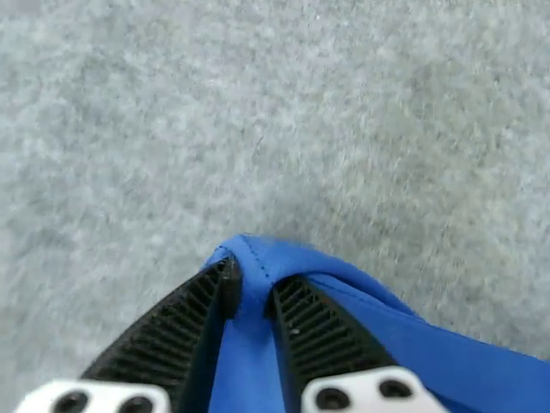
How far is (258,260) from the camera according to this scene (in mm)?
125

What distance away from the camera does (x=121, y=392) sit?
7.2cm

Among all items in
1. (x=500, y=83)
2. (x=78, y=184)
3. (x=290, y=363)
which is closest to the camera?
(x=290, y=363)

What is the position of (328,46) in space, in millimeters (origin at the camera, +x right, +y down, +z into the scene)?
(24, -71, 175)

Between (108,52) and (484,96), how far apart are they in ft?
0.545

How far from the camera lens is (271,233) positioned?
163mm

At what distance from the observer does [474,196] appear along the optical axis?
0.176 m

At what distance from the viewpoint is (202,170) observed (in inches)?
6.42

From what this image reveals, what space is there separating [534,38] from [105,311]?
0.742ft

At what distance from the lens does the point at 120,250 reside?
15.6 centimetres

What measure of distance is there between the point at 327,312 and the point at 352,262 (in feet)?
0.219

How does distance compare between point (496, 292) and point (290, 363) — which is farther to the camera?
point (496, 292)

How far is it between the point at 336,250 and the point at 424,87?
0.084 m

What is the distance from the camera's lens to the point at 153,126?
0.163m

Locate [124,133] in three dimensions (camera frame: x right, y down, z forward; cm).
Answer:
(-6.2, -3.0, 16.1)

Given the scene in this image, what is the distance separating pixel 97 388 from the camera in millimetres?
73

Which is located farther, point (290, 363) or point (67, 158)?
point (67, 158)

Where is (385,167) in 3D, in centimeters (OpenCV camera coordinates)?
(4.8, -1.7, 17.2)

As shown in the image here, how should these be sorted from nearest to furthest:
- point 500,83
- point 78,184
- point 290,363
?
point 290,363, point 78,184, point 500,83

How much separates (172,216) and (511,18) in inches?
7.11

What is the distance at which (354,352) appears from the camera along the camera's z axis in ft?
0.288

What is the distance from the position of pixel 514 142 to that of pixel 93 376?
0.615 feet
